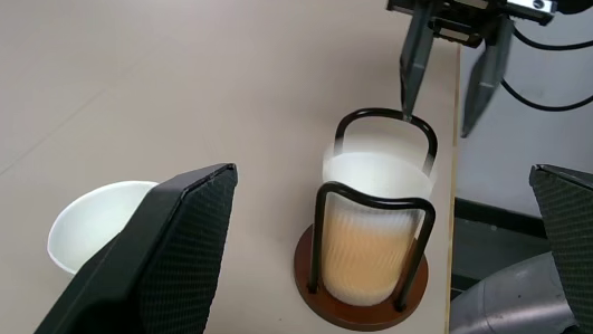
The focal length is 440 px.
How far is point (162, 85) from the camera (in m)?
0.49
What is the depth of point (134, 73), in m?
0.50
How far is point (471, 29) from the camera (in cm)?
26.3
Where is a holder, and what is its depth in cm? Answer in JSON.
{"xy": [378, 316], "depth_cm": 30.2}
